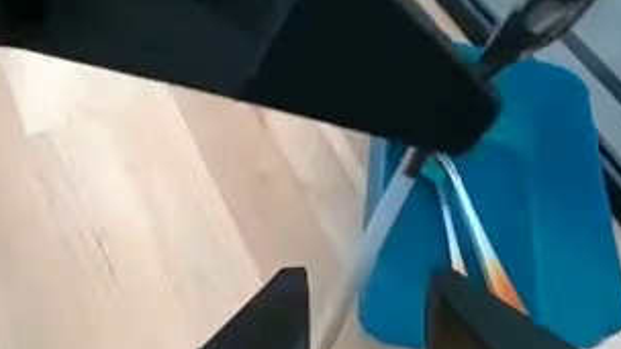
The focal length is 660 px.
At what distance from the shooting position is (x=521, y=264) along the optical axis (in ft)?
1.31

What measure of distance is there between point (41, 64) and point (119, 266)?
0.521 ft

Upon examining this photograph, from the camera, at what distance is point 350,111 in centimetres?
10.8

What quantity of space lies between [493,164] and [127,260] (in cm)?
24.5

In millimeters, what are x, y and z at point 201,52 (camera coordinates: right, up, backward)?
(-17, 19, -104)

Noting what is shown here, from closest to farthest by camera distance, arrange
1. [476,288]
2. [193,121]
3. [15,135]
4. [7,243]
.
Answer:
[476,288] → [7,243] → [15,135] → [193,121]

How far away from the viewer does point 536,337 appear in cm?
7.8

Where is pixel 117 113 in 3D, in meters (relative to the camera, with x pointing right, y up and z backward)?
(-0.120, 0.038, -0.413)

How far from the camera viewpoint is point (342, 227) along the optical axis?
393 millimetres

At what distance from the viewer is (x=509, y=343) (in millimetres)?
77

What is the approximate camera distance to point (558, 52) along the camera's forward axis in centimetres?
192.4

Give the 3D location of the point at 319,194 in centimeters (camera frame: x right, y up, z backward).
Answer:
(0.5, -1.3, -40.4)

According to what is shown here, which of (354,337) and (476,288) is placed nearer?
(476,288)

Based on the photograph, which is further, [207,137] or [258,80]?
[207,137]

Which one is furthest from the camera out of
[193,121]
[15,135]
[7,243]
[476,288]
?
[193,121]

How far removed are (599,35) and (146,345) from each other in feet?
6.52

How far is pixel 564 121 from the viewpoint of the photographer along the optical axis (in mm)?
415

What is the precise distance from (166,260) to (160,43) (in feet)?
0.88

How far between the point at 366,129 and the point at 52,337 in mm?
264

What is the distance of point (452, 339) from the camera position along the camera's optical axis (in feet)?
0.29

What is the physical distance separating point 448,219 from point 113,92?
0.22m

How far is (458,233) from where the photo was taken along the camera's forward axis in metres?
0.39
